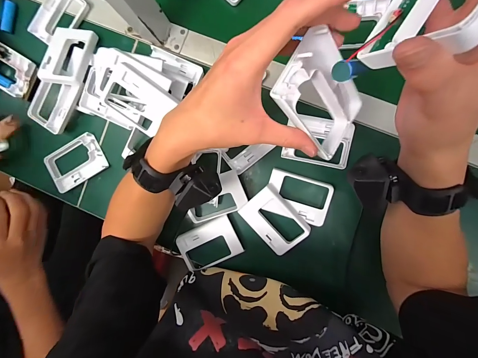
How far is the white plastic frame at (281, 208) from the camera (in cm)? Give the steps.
Edges: (253, 196), (297, 244)
Physical span: about 9.6 cm
Span in the image = sqrt((297 - 253)^2 + (244 - 196)^2) = 65 px
Focal length: about 250 px
Distance = focal length * physical span / span in the image = 250 * 9.6 / 65 = 36.9 cm
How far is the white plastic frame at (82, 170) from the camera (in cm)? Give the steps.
Edges: (51, 178), (100, 147)
Physical span: about 9.6 cm
Span in the image = sqrt((100 - 51)^2 + (178 - 147)^2) = 58 px
Distance = focal length * physical span / span in the image = 250 * 9.6 / 58 = 41.4 cm
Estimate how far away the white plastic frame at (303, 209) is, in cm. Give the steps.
Edges: (269, 180), (331, 199)
Physical span: about 9.6 cm
Span in the image = sqrt((331 - 269)^2 + (199 - 180)^2) = 65 px
Distance = focal length * physical span / span in the image = 250 * 9.6 / 65 = 36.9 cm
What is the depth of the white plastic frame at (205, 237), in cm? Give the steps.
Edges: (182, 257), (235, 232)
Physical span: about 9.1 cm
Span in the image = sqrt((235 - 182)^2 + (257 - 232)^2) = 59 px
Distance = focal length * physical span / span in the image = 250 * 9.1 / 59 = 38.6 cm
